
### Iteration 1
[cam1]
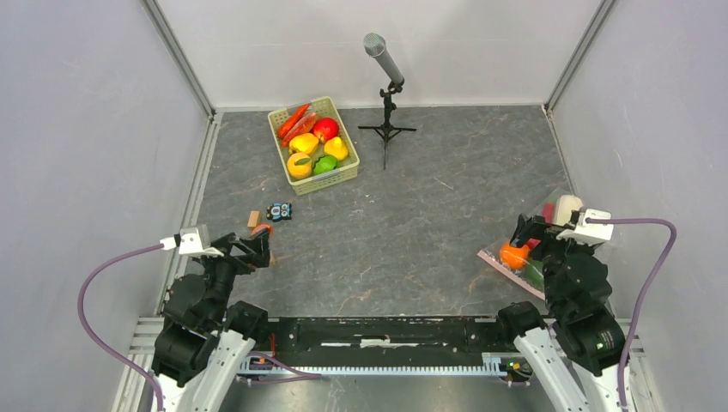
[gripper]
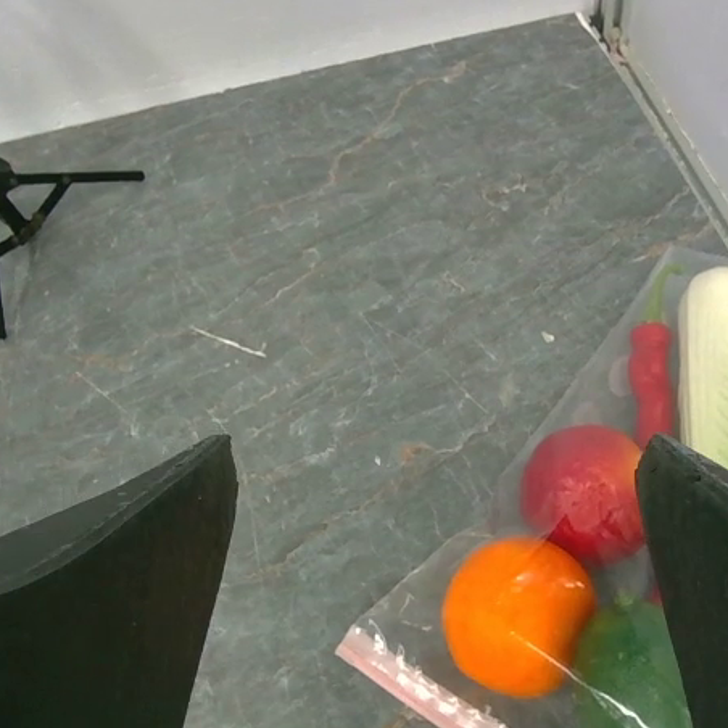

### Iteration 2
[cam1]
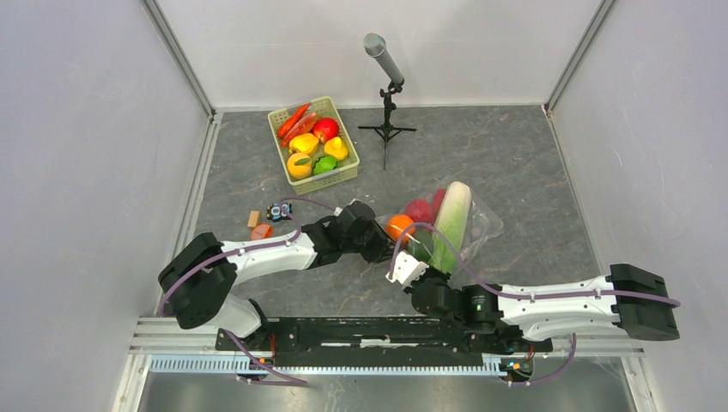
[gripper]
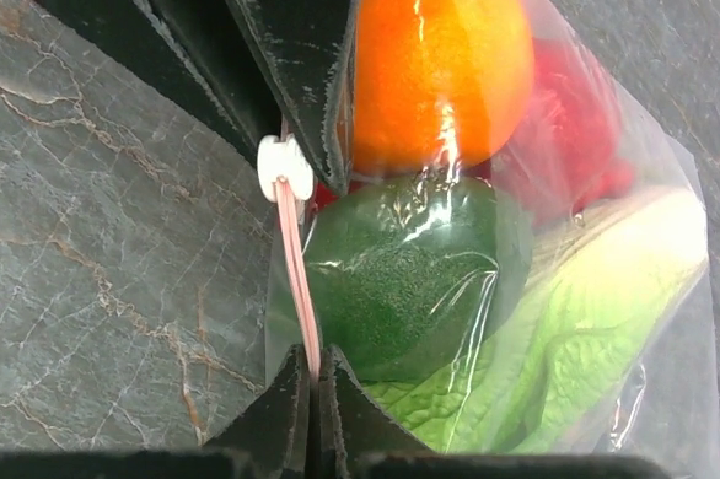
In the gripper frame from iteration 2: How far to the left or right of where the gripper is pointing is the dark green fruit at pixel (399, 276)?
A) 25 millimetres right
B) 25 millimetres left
A) 25 millimetres right
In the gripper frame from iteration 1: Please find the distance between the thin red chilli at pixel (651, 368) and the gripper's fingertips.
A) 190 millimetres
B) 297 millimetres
B) 297 millimetres
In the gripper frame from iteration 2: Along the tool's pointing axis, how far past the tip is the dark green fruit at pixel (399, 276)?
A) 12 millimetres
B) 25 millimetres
B) 25 millimetres
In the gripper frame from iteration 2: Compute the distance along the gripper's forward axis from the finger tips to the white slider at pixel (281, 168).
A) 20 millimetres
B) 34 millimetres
A) 20 millimetres
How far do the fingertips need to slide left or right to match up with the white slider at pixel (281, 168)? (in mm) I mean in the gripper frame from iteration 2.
8 millimetres left
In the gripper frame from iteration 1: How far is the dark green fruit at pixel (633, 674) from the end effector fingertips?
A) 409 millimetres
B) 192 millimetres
B) 192 millimetres
